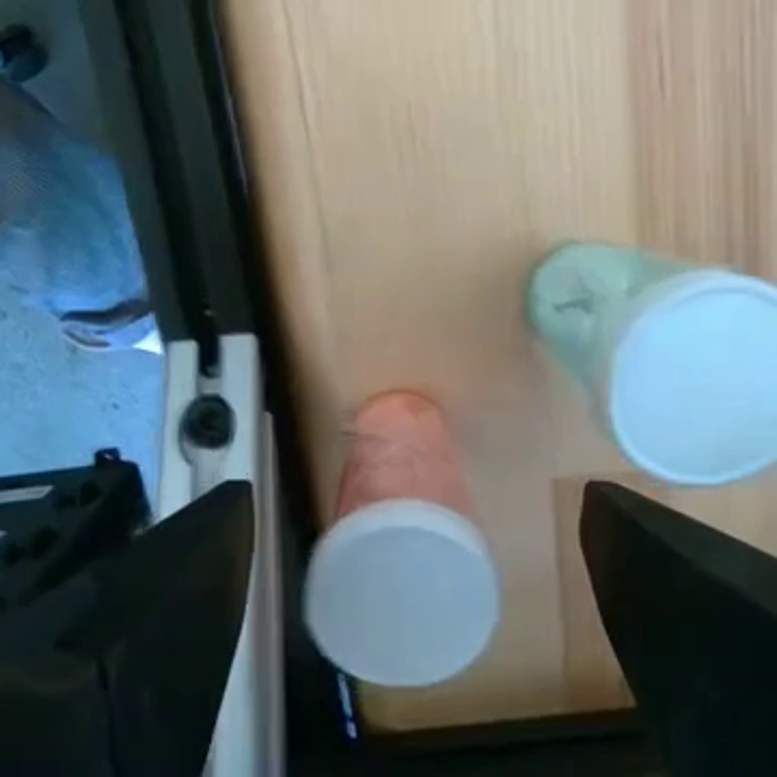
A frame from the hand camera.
(1) If the wrist camera rolled 180 degrees about its lens axis, on which side of the pink-red bottle @ <400, 538> would the pale green bottle @ <680, 355> appear, left or right?
Solution: left
(2) If the pale green bottle @ <680, 355> were shoved to the right across the picture, would it head toward the edge or the middle?
Solution: the edge
